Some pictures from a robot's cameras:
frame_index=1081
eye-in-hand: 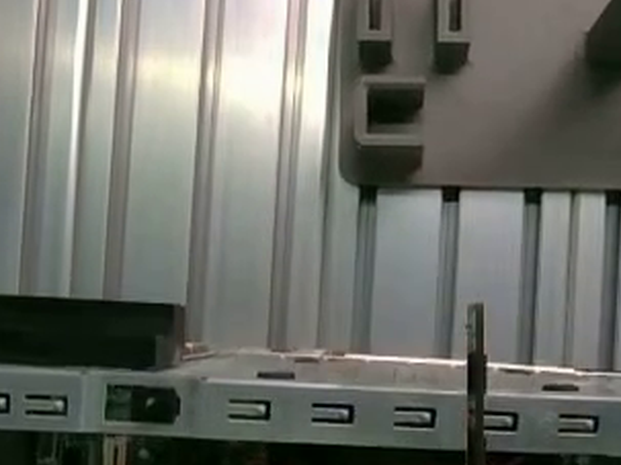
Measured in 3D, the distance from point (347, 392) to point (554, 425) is 5.6 centimeters.
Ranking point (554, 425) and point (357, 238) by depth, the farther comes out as point (357, 238).
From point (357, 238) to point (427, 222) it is 3.4 centimeters.
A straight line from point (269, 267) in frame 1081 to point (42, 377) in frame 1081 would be 17.9 centimeters long.
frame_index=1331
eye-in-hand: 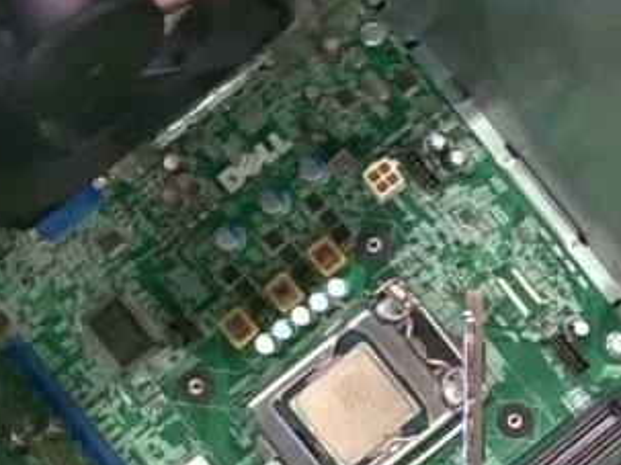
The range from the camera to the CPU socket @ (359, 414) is 25.9 centimeters.
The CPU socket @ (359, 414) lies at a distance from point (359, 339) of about 2.5 centimeters.
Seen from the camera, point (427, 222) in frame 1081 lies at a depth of 38.7 centimeters.
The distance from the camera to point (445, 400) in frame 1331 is 26.0 centimeters.
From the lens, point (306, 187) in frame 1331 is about 27.6 centimeters away.
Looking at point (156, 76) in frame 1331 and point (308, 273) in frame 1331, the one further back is point (308, 273) in frame 1331.
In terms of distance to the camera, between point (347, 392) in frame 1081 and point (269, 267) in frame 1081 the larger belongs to point (269, 267) in frame 1081.
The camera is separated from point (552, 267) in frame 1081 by 37.9 centimeters.
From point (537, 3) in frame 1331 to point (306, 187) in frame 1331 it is 11.4 centimeters.
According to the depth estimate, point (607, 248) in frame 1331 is 25.4 centimeters from the camera.
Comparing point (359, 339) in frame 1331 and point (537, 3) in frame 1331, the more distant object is point (359, 339) in frame 1331.
